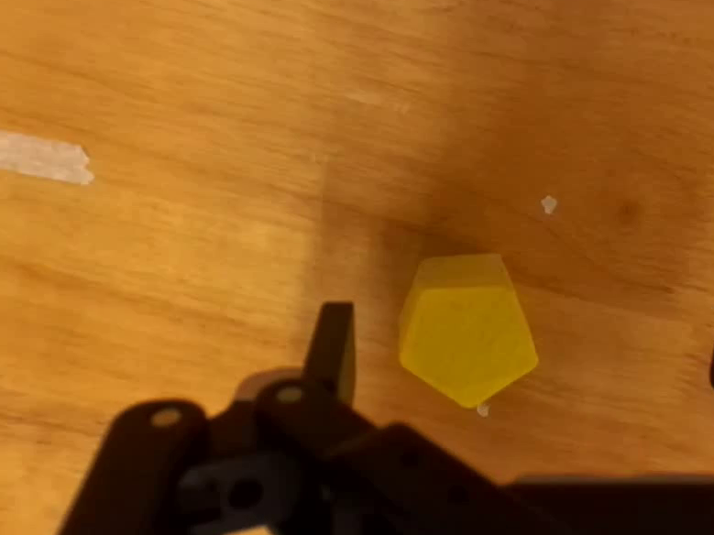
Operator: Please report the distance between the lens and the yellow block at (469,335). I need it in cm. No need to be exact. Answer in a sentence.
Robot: From the viewpoint of this photo, the yellow block at (469,335) is 18 cm away.
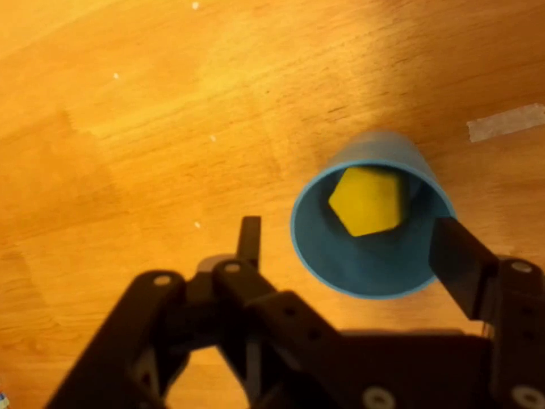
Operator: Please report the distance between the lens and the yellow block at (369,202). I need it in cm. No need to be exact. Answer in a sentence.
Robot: From the viewpoint of this photo, the yellow block at (369,202) is 21 cm away.
